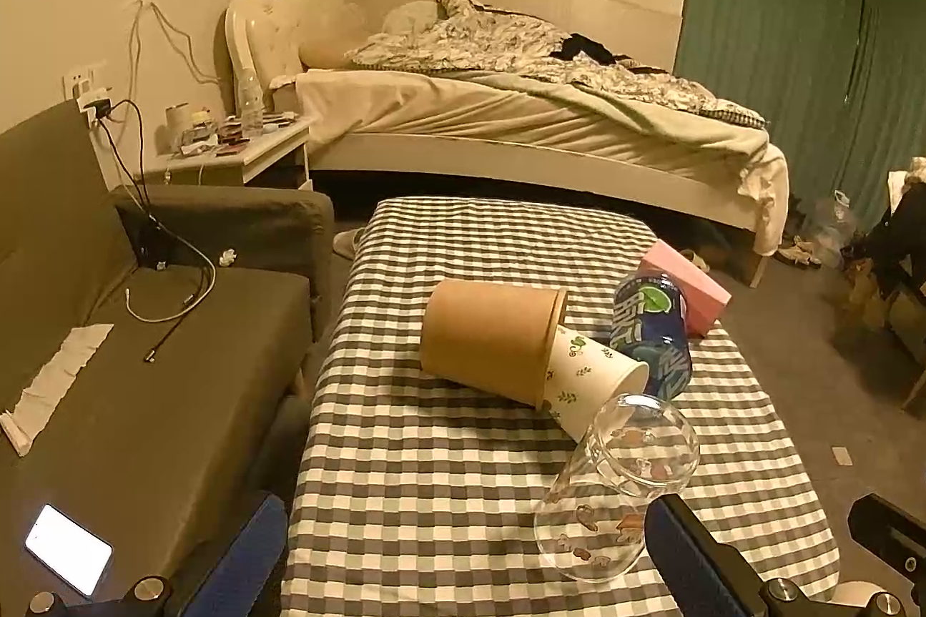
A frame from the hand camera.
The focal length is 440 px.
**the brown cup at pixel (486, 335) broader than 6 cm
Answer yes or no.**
yes

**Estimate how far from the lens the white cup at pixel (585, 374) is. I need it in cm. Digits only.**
26.8

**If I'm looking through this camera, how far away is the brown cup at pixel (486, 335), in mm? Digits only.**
280

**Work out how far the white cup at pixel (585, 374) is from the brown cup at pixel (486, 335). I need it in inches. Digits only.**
2.7

